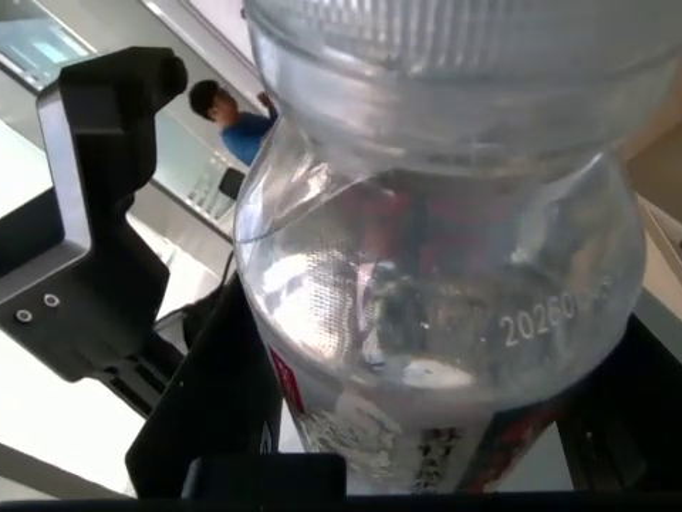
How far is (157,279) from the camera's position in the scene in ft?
1.007

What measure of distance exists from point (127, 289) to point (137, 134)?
4.21 inches

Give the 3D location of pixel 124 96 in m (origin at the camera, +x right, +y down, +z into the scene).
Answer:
(-0.097, -0.072, 0.210)

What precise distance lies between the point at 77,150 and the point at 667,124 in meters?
0.787

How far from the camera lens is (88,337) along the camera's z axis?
0.967 feet

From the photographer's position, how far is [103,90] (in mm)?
204

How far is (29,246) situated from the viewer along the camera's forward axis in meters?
0.267

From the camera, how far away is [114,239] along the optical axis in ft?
0.892

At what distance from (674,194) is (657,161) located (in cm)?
8.7

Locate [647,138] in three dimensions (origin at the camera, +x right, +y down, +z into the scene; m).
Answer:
(0.478, -0.183, 0.690)

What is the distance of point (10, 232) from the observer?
272mm

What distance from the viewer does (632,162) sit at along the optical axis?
2.360ft

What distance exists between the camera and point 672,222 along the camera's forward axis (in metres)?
0.607

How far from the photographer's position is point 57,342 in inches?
11.62

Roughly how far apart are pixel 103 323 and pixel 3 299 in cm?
5.2

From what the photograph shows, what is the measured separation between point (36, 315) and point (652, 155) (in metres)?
0.819

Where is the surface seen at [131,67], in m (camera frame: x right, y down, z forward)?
(-0.098, -0.088, 0.219)
